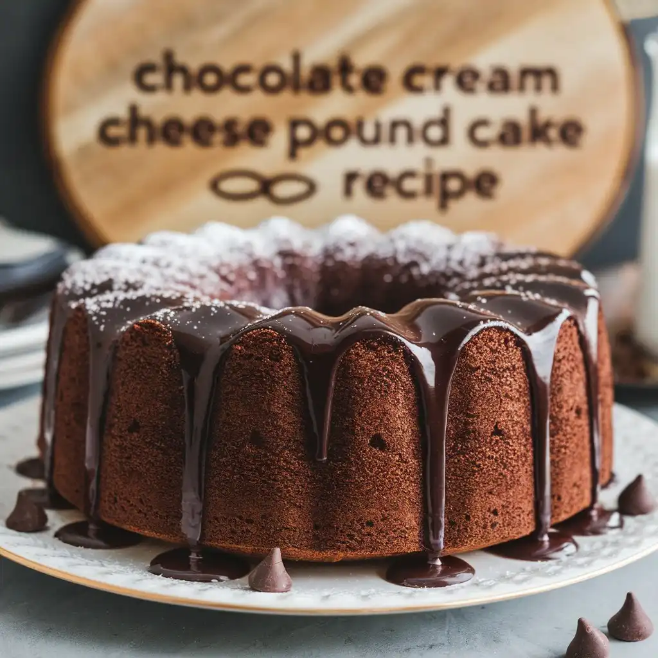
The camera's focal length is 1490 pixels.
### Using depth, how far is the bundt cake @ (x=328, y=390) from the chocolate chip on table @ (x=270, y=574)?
2.9 inches.

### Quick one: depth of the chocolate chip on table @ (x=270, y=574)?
21.6 inches.

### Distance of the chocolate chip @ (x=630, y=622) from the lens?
21.6 inches.

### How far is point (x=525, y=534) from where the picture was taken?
23.6 inches.

